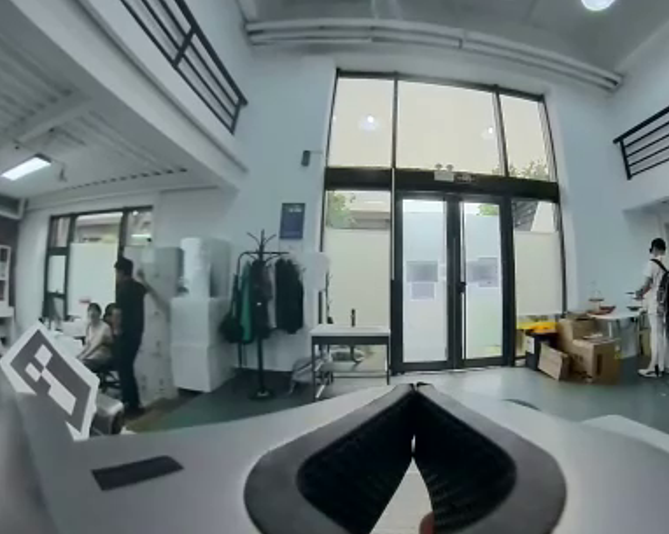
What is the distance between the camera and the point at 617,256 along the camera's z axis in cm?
234.5

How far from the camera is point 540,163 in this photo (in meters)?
2.865

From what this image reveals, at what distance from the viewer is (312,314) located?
2.915 m

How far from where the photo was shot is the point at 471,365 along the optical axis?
3.020 m

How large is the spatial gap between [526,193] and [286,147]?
10.519ft

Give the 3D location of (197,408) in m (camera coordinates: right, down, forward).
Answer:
(-1.297, 1.257, 2.283)

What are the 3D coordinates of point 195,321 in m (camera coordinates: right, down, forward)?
(-1.418, 0.542, 2.688)

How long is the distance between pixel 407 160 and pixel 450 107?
1103mm

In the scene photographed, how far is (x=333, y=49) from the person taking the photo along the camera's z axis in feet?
10.076

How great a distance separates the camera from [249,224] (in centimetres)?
312.0

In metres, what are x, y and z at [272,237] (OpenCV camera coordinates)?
(-0.706, -0.328, 3.068)

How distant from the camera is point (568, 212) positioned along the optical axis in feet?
8.518

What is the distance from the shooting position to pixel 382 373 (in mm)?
2917

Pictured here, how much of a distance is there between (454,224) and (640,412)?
112.64 inches

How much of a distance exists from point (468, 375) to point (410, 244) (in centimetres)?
180.0

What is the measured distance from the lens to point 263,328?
279.3cm

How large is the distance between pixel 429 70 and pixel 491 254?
9.182 ft

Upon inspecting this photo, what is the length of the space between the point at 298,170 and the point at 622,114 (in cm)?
501.9
